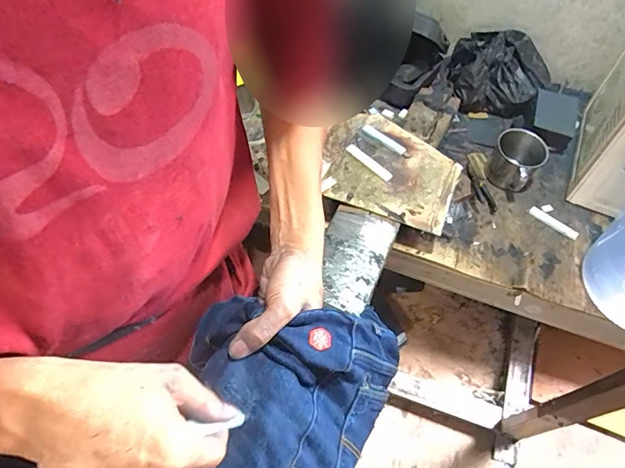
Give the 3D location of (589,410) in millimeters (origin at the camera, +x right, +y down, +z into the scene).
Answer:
(594, 377, 863)

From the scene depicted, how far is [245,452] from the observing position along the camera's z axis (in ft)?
1.173

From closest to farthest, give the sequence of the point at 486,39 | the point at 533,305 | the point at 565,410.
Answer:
the point at 533,305 < the point at 486,39 < the point at 565,410

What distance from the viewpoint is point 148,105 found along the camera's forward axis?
243 mm

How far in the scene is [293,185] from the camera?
1.399ft

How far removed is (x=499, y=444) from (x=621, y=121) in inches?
41.11

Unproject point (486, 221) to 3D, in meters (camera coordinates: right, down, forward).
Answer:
(0.288, -0.020, 0.677)

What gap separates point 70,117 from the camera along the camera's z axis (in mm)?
214

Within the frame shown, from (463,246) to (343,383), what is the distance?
0.345m

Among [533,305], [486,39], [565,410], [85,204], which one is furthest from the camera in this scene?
[565,410]

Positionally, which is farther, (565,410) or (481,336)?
(481,336)

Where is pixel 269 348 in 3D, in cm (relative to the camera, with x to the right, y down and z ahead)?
(-3.7, 10.2, 37.6)

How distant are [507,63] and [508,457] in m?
1.110

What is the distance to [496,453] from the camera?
122.9cm

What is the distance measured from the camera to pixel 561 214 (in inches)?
26.86

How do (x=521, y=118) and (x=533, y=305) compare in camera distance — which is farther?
(x=521, y=118)

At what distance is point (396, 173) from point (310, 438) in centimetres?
41.7

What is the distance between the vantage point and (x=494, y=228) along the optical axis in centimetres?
67.2

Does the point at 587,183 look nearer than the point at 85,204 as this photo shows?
No

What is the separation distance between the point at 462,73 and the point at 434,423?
3.376ft

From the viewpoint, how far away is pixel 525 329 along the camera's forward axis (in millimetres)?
1349

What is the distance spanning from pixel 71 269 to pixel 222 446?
0.533 ft

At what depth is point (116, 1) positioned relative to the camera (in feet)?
0.656
